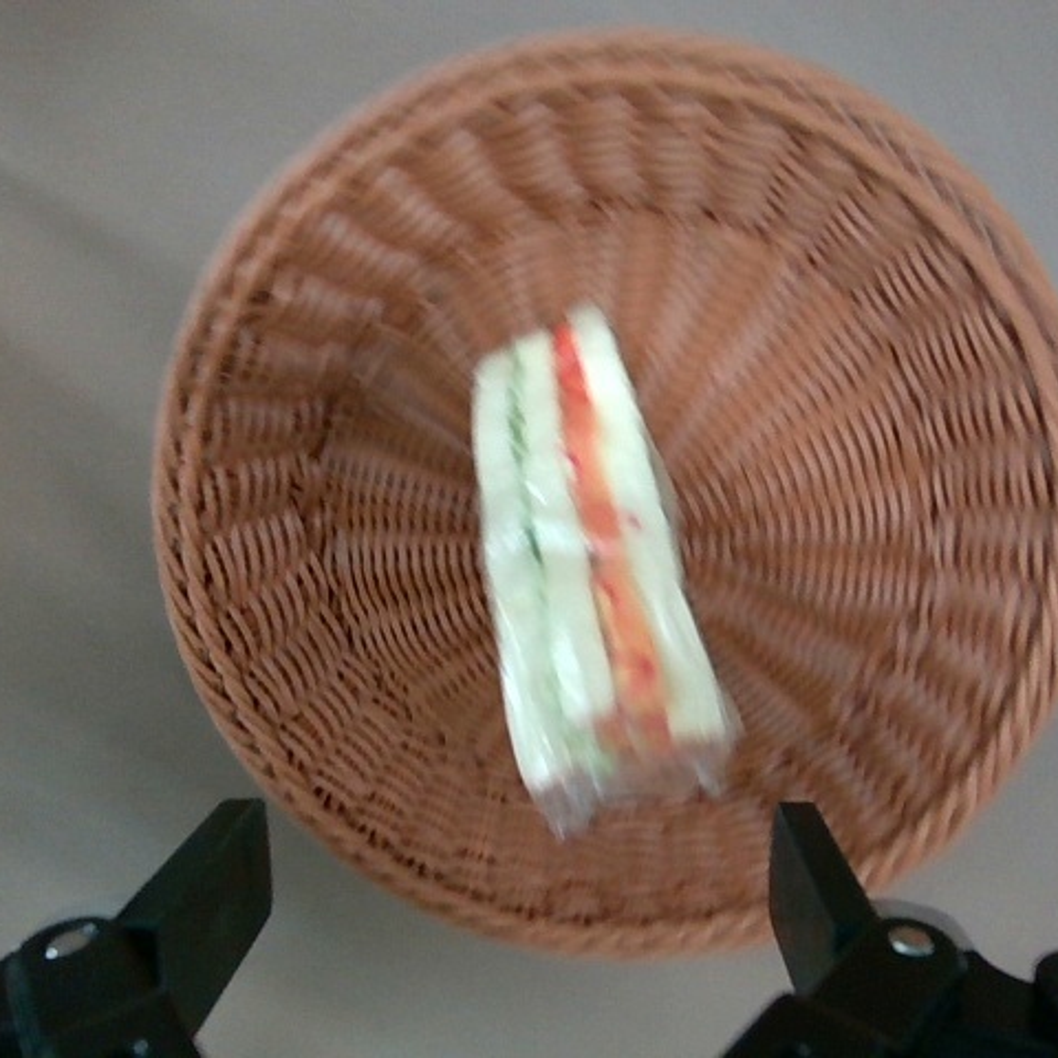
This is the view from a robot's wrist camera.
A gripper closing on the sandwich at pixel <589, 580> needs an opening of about 5 cm.
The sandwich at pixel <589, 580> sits 21 cm from the camera.
